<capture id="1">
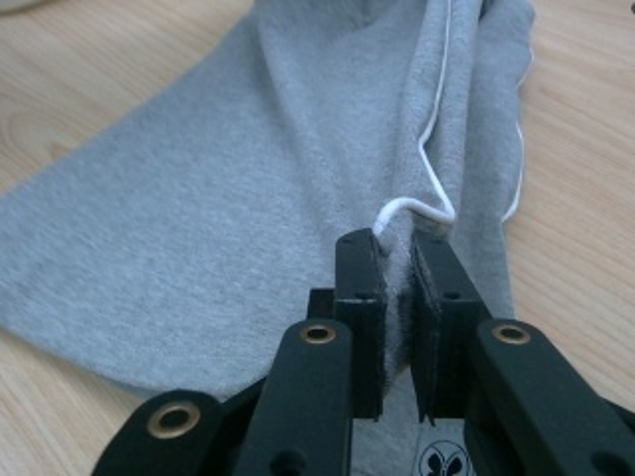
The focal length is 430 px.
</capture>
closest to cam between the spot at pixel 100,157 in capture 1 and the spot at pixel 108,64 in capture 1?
Going with the spot at pixel 100,157 in capture 1.
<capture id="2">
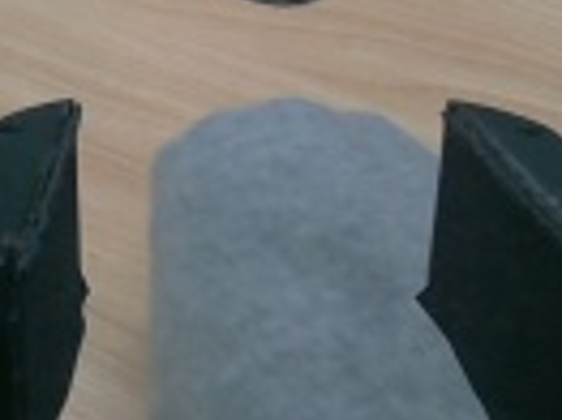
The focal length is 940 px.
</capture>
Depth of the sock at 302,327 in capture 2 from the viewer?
0.17 m.
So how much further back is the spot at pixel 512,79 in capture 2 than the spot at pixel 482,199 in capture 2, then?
Around 0.23 m deeper.
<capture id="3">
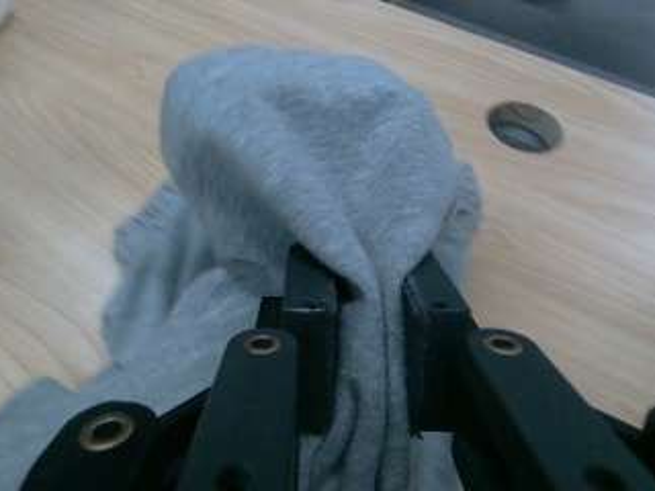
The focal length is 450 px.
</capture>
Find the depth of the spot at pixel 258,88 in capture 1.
The spot at pixel 258,88 in capture 1 sits about 0.25 m away.
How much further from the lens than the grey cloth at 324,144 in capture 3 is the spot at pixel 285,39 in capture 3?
Just about 0.21 m.
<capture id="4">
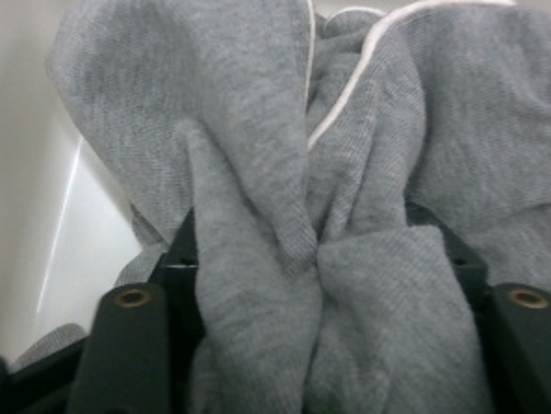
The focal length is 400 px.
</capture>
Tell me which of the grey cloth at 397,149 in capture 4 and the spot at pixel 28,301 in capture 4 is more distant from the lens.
The spot at pixel 28,301 in capture 4 is the more distant one.
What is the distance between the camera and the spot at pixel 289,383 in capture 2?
About 0.16 m.
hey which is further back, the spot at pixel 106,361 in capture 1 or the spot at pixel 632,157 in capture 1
The spot at pixel 632,157 in capture 1.
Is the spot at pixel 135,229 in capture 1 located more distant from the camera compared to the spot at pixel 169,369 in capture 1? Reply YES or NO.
YES
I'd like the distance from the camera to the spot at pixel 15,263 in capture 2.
Roughly 0.07 m from the viewpoint.
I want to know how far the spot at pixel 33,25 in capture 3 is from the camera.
Roughly 0.32 m.
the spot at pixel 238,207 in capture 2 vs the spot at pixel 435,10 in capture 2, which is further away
It would be the spot at pixel 435,10 in capture 2.
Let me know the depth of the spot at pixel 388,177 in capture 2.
Roughly 0.19 m from the viewpoint.
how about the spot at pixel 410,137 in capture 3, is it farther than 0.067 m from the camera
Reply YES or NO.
YES
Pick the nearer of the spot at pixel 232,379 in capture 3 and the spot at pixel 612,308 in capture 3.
The spot at pixel 232,379 in capture 3 is closest.
